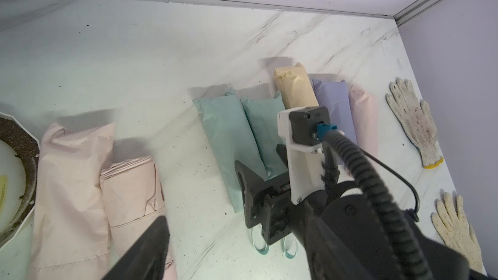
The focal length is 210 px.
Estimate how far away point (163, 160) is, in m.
0.312
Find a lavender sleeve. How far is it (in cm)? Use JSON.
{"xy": [332, 101], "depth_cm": 41.6}
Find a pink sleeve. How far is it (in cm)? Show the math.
Location: (363, 114)
Edge pixels: (361, 88), (370, 153)
Span in the image = sqrt((370 - 361)^2 + (153 - 88)^2) = 66 px
Actual span ≈ 12.8 cm
Depth = focal length * actual span / span in the image = 210 * 12.8 / 66 = 40.7 cm
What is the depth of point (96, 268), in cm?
25.7
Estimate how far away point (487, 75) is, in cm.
51.5
